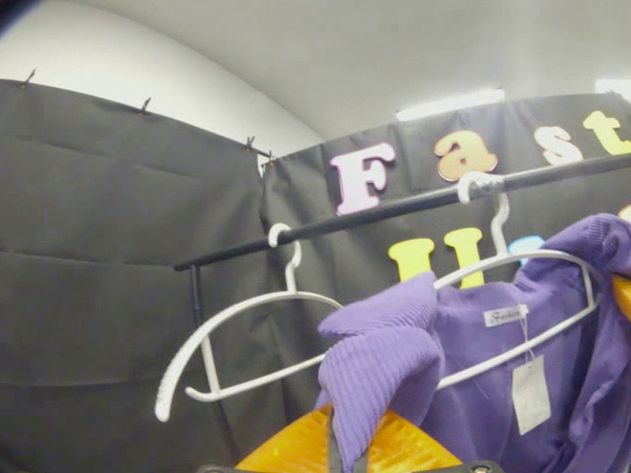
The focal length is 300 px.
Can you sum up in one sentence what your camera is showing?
Orange gripper fingers are holding part of a purple ribbed garment beside a dark rail with white hangers, in front of black sheeting decorated with colourful letters.
Say which is more distant from the camera: the black rail at <441, 198> or pixel <252, 226>.
pixel <252, 226>
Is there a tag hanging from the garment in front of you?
Yes, a pale tag hangs from it on a string.
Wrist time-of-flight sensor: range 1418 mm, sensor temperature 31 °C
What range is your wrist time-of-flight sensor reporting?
It is reporting a range of 1418 mm.
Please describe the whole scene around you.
A dark clothes rail runs across the view, with one bare white hanger on the left and another white hanger on the right inside a purple garment. Orange gripper fingers at the bottom hold part of the purple fabric. Behind the rail, black sheeting carries colourful cut-out letters, and there are bright lights on the pale ceiling above.
